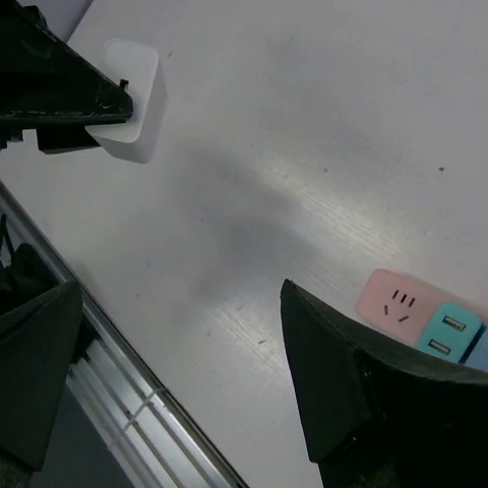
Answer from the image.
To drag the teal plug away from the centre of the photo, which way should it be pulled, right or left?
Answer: Right.
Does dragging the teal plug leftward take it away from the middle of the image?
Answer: No.
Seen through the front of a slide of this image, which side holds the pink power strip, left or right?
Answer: Right.
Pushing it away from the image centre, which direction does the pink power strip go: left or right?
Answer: Right.
